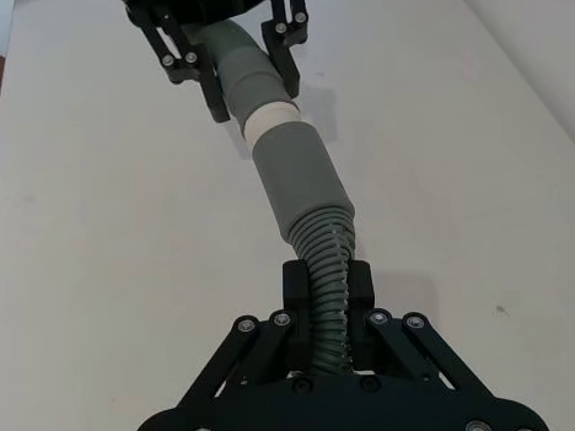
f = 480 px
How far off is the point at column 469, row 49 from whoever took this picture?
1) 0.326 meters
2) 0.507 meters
2) 0.507 meters
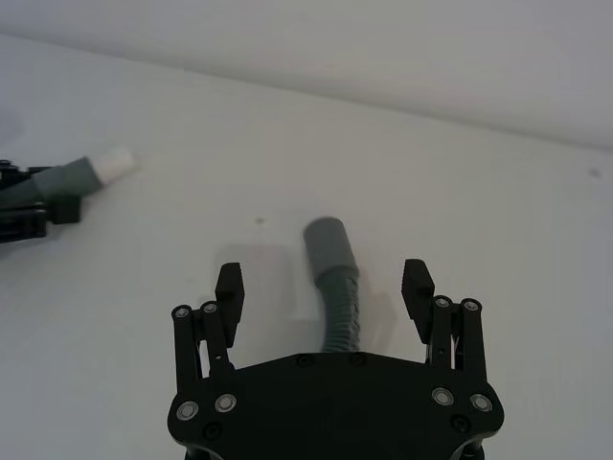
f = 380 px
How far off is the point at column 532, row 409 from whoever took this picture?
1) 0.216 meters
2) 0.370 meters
1) 0.216 meters
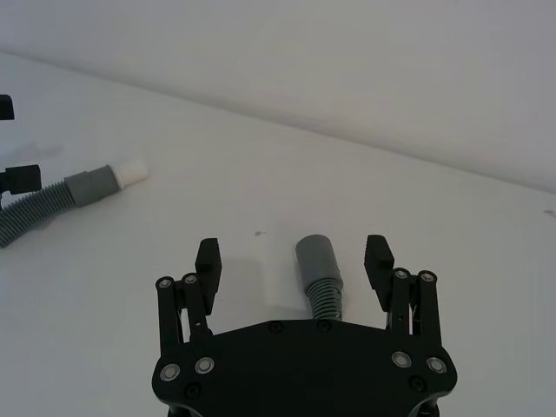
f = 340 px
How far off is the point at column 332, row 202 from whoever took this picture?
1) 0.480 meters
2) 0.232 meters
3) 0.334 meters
3) 0.334 meters
